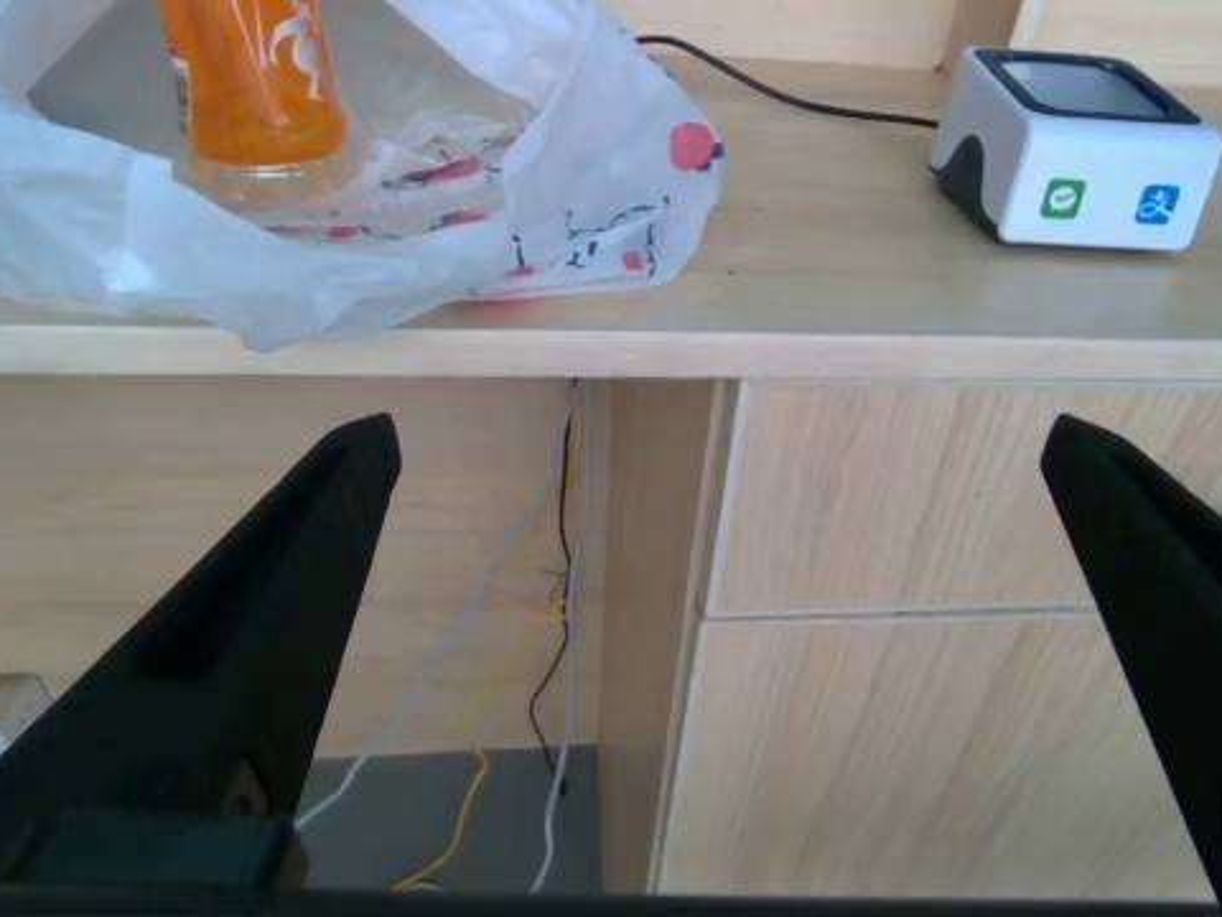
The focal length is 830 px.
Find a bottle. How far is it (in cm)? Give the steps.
Position in the image: (263, 113)
Opposite edges: (182, 111), (335, 85)
Size in the image = sqrt((335 - 182)^2 + (111 - 85)^2) = 155 px
Real size ≈ 6.4 cm
Distance from the camera = focal length * real size / size in the image = 830 * 6.4 / 155 = 34.3 cm
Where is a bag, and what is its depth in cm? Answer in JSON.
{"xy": [533, 192], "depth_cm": 28.9}
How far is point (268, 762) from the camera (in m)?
0.086
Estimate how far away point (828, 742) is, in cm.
47.8
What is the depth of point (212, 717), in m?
0.076
